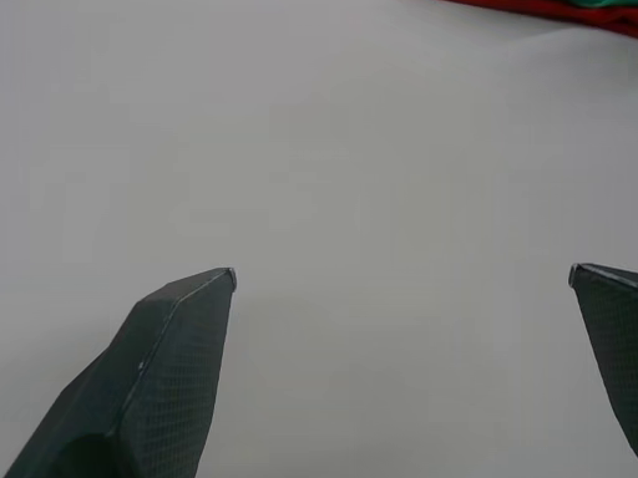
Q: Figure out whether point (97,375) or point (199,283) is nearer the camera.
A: Point (97,375).
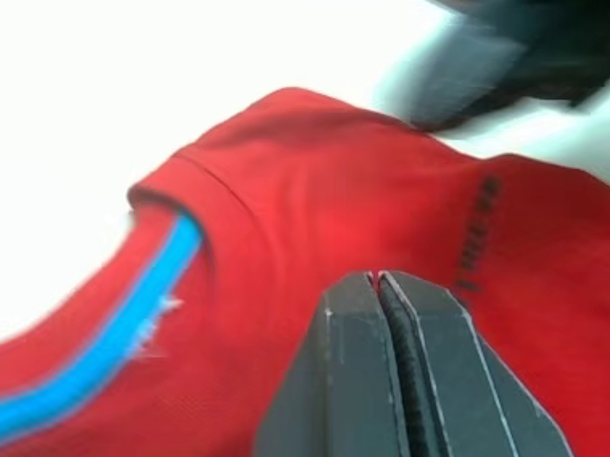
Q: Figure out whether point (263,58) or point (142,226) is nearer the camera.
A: Point (142,226).
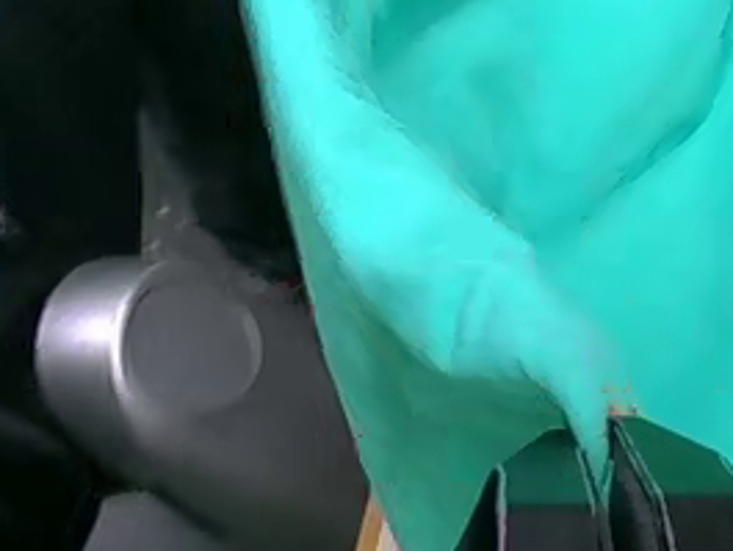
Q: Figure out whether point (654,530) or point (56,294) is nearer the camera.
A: Point (654,530).
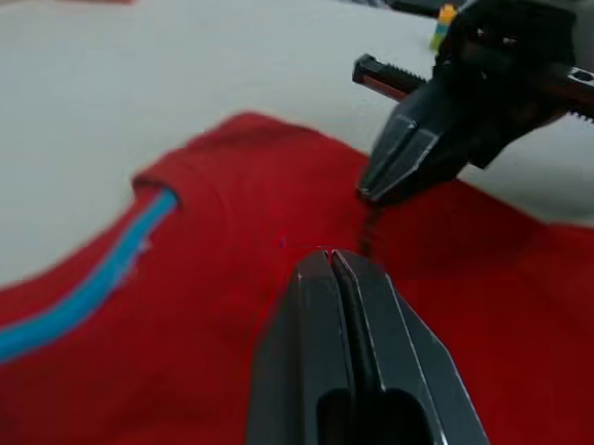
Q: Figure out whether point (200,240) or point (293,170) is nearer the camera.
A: Point (200,240).
